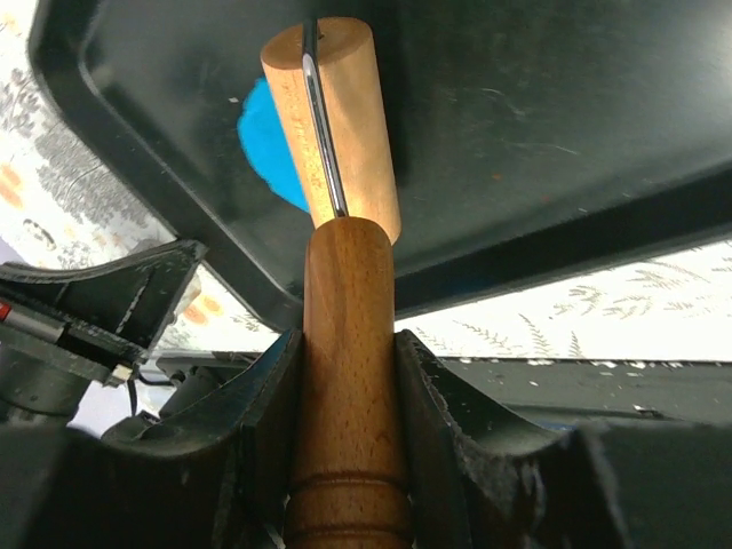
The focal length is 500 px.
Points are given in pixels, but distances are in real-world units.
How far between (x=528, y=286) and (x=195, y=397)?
1.270ft

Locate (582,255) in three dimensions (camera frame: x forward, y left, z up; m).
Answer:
(0.214, -0.093, 0.008)

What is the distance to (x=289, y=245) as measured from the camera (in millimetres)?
324

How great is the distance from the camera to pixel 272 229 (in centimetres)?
32.1

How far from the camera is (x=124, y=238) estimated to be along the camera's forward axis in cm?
42.4

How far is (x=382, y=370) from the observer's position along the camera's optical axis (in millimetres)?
125

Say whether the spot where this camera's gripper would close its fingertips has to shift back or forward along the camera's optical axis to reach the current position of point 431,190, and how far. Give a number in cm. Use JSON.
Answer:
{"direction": "forward", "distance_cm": 9.5}

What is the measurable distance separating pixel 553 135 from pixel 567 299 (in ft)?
0.294

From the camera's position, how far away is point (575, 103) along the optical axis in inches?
7.36

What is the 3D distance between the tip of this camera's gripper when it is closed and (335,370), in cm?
2.8

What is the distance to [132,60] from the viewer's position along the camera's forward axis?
0.897 ft

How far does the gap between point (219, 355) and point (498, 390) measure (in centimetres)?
29.7

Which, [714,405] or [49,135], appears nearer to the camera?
[714,405]

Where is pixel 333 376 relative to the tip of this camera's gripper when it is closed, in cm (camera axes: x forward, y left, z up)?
(-2.9, 0.3, -0.5)

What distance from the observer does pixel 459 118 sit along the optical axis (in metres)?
0.212

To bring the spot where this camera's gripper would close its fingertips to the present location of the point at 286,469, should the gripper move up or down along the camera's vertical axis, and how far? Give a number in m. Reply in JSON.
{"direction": "down", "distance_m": 0.025}

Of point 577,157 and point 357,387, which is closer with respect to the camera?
point 357,387

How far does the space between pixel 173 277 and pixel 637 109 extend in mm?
271

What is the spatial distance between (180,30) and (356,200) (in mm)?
136

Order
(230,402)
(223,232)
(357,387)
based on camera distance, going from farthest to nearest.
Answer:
(223,232) → (357,387) → (230,402)

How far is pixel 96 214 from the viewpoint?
41.7cm

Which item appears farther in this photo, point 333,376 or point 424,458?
point 333,376

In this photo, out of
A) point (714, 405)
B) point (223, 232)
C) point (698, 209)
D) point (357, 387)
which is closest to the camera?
point (357, 387)

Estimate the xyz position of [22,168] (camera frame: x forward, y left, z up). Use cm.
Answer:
(42.4, 30.3, 9.3)

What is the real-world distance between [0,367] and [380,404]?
0.268 meters

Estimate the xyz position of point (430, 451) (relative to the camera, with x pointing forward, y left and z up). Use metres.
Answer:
(0.086, -0.011, -0.031)

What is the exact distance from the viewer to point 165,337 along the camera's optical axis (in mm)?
542
